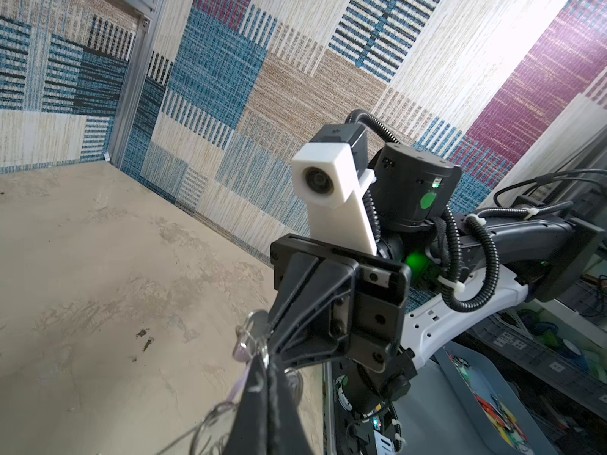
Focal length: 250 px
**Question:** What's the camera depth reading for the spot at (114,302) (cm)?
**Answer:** around 35.4 cm

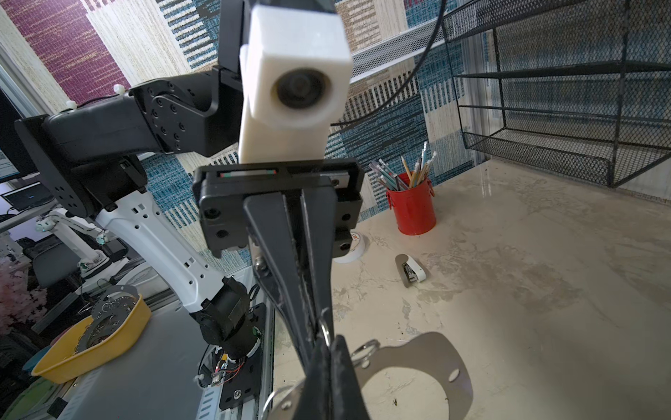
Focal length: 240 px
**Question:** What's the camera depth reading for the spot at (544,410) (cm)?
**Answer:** around 26.6 cm

